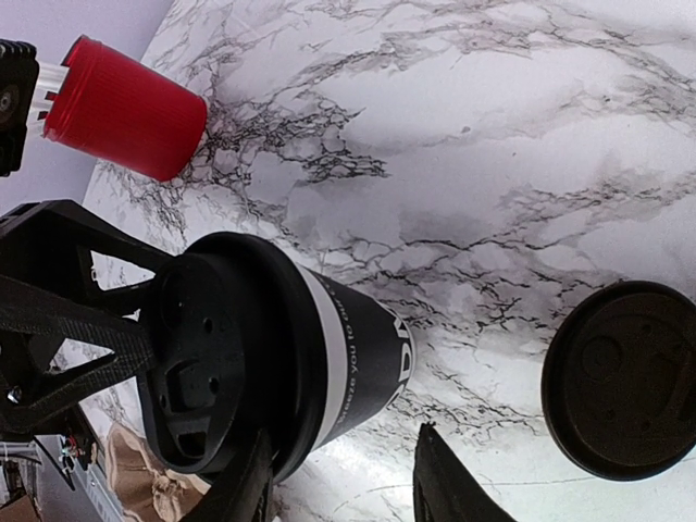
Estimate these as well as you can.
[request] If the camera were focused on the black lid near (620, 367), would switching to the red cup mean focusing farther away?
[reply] Yes.
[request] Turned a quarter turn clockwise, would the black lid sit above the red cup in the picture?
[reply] No.
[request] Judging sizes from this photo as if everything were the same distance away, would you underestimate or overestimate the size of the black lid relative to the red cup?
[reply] Overestimate.
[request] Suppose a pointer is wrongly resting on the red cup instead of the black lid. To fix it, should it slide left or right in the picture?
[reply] Right.
